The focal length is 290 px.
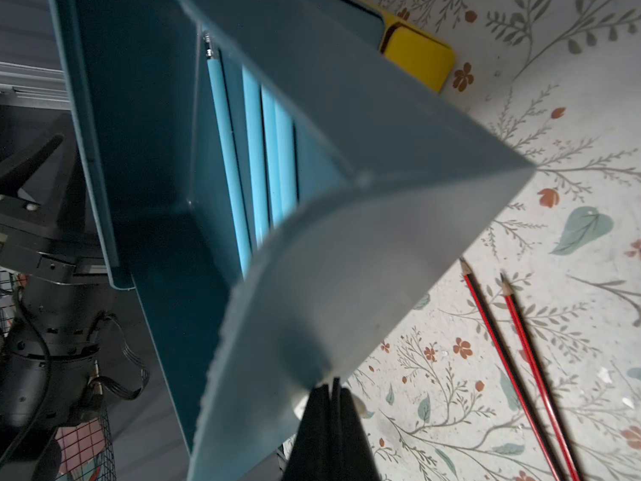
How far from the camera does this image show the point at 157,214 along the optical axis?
23.6cm

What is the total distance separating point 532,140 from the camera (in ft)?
0.581

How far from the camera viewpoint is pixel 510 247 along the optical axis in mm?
196

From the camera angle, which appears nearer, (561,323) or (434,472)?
(561,323)

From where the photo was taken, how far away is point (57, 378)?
0.225 meters

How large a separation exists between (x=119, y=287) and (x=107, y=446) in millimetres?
336

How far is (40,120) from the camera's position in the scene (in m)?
0.514

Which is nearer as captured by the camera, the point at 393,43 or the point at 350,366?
the point at 350,366

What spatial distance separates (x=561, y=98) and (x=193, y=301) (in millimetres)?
265

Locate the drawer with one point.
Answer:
[358,254]

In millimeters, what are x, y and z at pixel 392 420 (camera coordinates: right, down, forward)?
(82, 189, 319)

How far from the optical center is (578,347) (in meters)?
0.171

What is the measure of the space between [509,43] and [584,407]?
22.2 centimetres

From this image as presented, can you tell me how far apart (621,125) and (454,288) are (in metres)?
0.140

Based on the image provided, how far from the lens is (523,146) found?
18.2cm

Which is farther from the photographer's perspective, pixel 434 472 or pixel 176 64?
pixel 434 472

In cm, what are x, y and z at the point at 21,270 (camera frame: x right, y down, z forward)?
(-19.5, 1.8, 19.7)

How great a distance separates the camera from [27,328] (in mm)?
220
